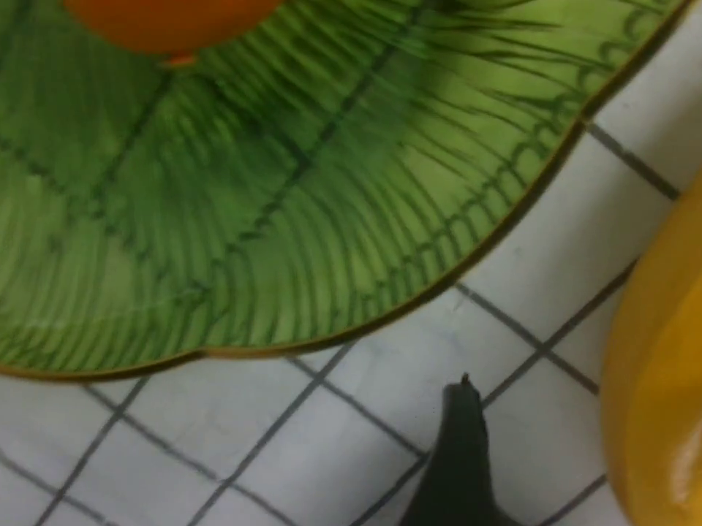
Question: the depth at pixel <203, 117> (millimetres)? Roughly is fine.
Answer: Estimated at 171 mm.

Question: Quick one: depth of pixel <355, 337> (millimetres)? Roughly is fine.
Answer: 185 mm or so.

Question: Which is further off, pixel <63, 296> or pixel <71, 473>?
Answer: Pixel <71, 473> lies farther out.

Question: Between pixel <88, 304> and pixel <71, 473>, how far is it (millimetres)? Roughly is fine.
Answer: Approximately 77 mm.

Question: what depth is pixel <88, 304> at
Give it in millimetres. Roughly is fine.
Answer: I'd say 185 mm.

Question: Measure how far pixel <203, 117> and pixel <417, 181> are from each other. Give it in millimetres. Roughly is fine.
Answer: My estimate is 57 mm.

